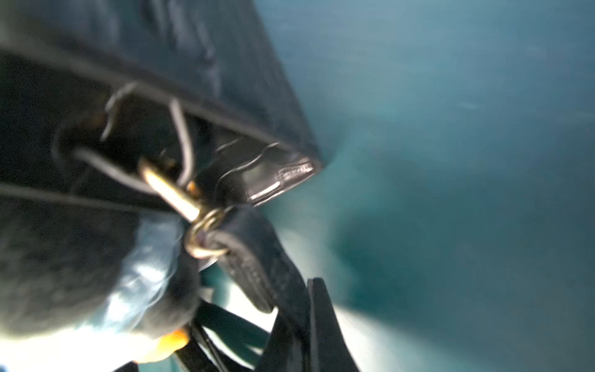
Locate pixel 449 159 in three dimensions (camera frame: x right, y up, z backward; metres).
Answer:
(0.086, 0.010, -0.117)

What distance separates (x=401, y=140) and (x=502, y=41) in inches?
2.98

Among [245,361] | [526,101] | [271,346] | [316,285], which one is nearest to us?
[271,346]

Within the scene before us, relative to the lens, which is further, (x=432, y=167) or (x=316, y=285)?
(x=432, y=167)

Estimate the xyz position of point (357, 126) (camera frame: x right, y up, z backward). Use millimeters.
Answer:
(38, 30, -132)

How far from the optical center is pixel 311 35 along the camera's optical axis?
5.80 inches

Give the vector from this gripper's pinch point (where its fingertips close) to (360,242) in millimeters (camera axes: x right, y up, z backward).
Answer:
(37, 15, -28)

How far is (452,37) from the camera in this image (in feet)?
0.410

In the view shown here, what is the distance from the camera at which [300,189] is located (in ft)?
0.445

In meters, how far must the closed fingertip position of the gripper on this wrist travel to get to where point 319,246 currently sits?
0.038

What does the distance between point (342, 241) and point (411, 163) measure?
0.059 metres

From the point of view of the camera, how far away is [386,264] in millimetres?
119

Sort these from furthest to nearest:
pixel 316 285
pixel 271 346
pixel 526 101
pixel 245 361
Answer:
pixel 245 361, pixel 526 101, pixel 316 285, pixel 271 346

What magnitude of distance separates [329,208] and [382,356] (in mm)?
80

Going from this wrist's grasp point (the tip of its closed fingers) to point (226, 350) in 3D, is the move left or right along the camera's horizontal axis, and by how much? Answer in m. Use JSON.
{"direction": "left", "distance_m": 0.048}

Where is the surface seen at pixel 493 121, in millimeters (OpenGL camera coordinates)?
(108, 29, -114)

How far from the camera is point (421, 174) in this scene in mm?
120

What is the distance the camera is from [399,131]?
125 millimetres

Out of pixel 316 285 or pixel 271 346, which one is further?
pixel 316 285

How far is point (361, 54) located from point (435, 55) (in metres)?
0.043

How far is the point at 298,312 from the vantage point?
0.252 feet

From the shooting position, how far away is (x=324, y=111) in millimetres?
138

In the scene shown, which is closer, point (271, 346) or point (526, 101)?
point (271, 346)

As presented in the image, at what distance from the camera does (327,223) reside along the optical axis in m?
0.129

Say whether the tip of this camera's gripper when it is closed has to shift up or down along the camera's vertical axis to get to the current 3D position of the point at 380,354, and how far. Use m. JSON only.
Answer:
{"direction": "down", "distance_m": 0.039}

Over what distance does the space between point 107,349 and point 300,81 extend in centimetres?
16.1

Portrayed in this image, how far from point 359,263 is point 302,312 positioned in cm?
5.6
